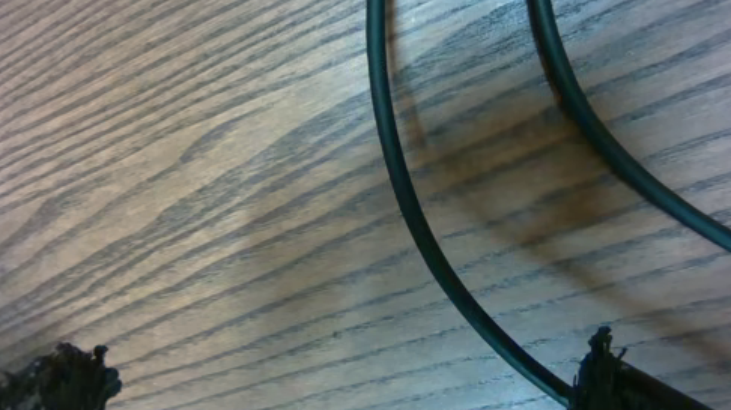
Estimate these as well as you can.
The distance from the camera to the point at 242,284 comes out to 6.3 inches.
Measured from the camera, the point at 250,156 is 5.9 inches away.
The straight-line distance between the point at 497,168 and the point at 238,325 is 3.9 inches.
